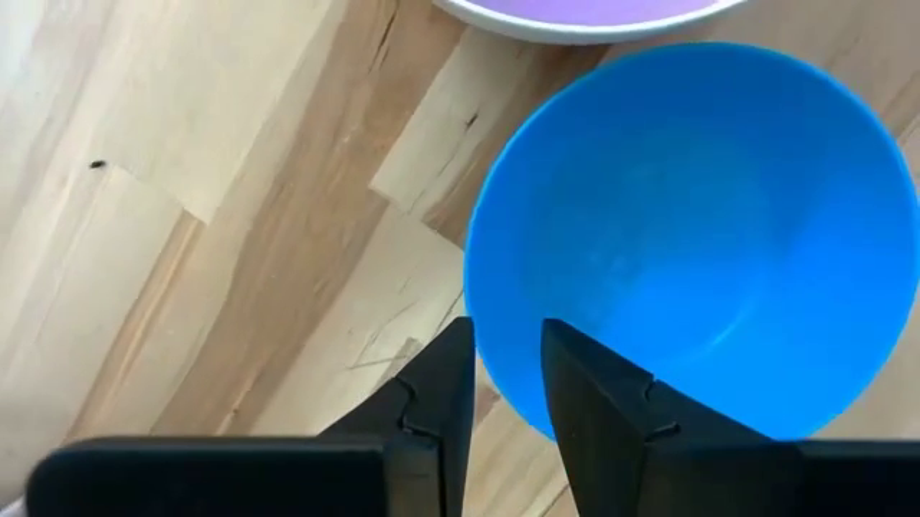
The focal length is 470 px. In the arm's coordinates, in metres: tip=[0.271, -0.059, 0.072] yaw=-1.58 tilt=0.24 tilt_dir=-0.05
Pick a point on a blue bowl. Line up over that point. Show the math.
Blue bowl: at (690, 246)
Going straight down, the gripper lands at: (495, 312)
Offset right in the picture ≈ 0.071 m
Offset up in the picture ≈ 0.019 m
Picture right, in the arm's axes = (cos(yaw), sin(yaw)) = (cos(-1.58), sin(-1.58)) = (-0.009, -1.000)
Picture up, in the arm's axes = (-sin(yaw), cos(yaw)) = (1.000, -0.009)
Move = offset right · picture right + offset up · picture up = 0.071 · (-0.009, -1.000) + 0.019 · (1.000, -0.009) = (0.018, -0.071) m
Target = tip + move = (0.271, -0.059) + (0.018, -0.071) = (0.289, -0.130) m
Distance to move = √(0.018² + (-0.071)²) = 0.073 m
Lined up before moving (within 0.02 m)? 0.073 ≥ 0.02, so no
